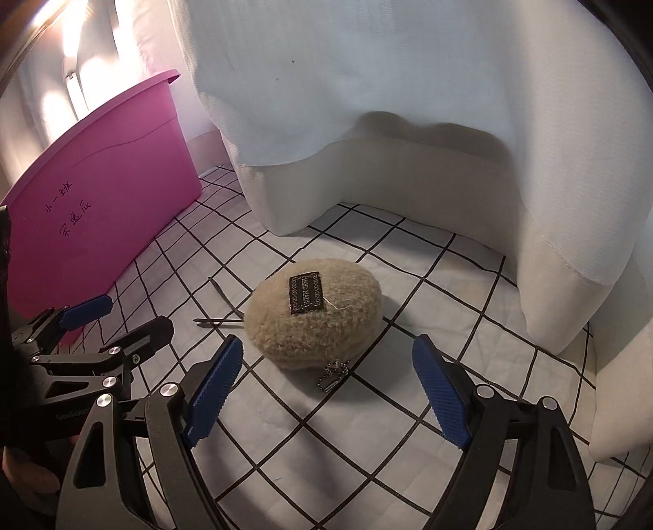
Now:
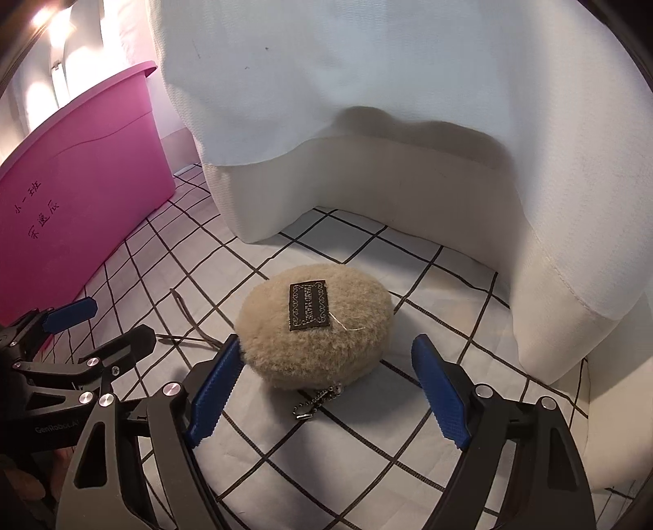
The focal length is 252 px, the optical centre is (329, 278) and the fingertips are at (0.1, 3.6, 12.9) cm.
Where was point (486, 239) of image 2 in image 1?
[493, 226]
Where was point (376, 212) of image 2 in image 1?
[394, 206]
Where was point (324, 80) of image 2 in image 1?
[344, 88]
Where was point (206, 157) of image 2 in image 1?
[240, 158]
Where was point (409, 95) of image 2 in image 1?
[419, 100]
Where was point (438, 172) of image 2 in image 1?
[448, 168]
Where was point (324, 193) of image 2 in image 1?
[347, 190]
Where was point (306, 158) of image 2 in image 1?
[331, 158]
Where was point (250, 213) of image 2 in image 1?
[281, 209]
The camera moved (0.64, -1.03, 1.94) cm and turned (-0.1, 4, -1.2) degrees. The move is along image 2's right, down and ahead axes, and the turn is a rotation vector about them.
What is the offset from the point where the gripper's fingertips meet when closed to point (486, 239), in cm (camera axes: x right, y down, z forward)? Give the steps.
Match in image 1: (493, 226)
Lens distortion: too large to triangulate
Depth by eye ~ 14.4 cm
Right of the camera ~ 10.5 cm
Down from the camera ~ -2.6 cm
From the fingertips = (right, down, depth) - fingertips = (10.5, -2.6, 14.4) - (0.1, 3.6, 12.9) = (10.4, -6.2, 1.5) cm
Between the fingers? no
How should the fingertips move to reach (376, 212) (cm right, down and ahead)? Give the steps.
Match in image 1: (394, 206)
Lens distortion: small
With the camera's turn undone = (394, 206) rotated by (0.1, -4, 1.2) degrees = (377, 208)
Shift in y = 208 - 212 = -4 px, too small to triangulate
Depth by eye ~ 18.8 cm
Right of the camera ~ 3.6 cm
Down from the camera ~ -5.1 cm
From the fingertips = (right, down, depth) - fingertips = (3.6, -5.1, 18.8) - (0.1, 3.6, 12.9) = (3.5, -8.7, 5.9) cm
Between the fingers? no
